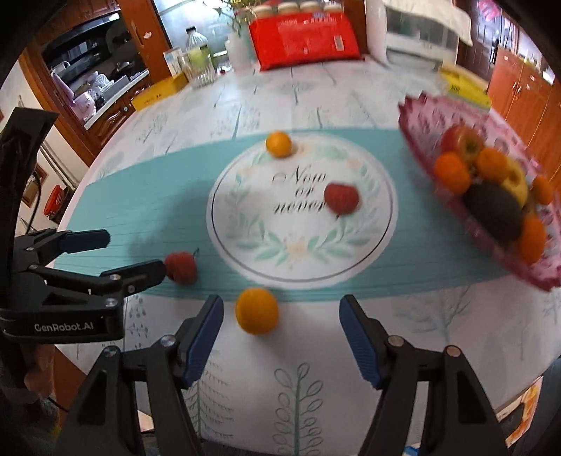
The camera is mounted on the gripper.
Along the viewing direction, how far away is the surface at (187, 370)?
Answer: 0.063 meters.
Let me know the depth of the pink scalloped bowl located at (418, 116).
Answer: 0.182 meters.
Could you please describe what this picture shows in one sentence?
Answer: A black robotic gripper reaches over a kitchen table with a printed tablecloth, where small round orange and dark red fruits lie near a pink bowl of fruit.
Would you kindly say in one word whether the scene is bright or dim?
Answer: Bright
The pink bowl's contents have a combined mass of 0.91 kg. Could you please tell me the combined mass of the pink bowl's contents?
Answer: 0.91 kg
Which is at a greater distance from the camera, the surface at (271, 360) or the surface at (180, 202)?
Answer: The surface at (180, 202).
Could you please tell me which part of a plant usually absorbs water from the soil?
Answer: The roots
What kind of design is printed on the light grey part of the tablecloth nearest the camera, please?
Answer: Leafy sprigs
How far is the orange located at (256, 311) from where the picture was taken?
Answer: 0.141 meters.
